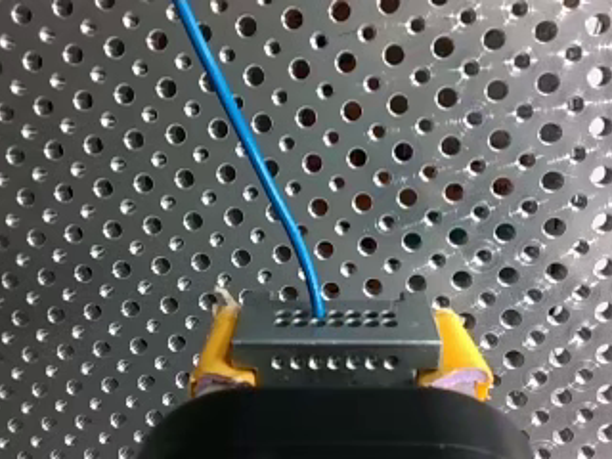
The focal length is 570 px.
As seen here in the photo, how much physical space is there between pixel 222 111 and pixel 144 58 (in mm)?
41

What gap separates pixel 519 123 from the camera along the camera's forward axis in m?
0.238

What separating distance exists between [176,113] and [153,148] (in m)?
0.019

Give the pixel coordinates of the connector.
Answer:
[337, 335]

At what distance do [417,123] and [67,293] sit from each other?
0.623 ft

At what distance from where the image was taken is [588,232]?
0.243 metres

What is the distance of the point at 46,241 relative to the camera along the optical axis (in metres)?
0.287

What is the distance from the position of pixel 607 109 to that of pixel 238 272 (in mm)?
174

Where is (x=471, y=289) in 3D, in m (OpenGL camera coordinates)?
(0.075, -0.027, -0.257)

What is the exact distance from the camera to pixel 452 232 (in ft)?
0.842

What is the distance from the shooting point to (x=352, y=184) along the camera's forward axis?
25.6 centimetres

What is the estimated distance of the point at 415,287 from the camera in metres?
0.267

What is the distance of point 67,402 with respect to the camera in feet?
1.005

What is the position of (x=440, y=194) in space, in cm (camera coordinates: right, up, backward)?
(5.9, 1.5, -25.0)

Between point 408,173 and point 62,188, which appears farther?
point 62,188

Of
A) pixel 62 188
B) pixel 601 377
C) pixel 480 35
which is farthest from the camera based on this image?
pixel 62 188

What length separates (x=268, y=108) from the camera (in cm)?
25.4
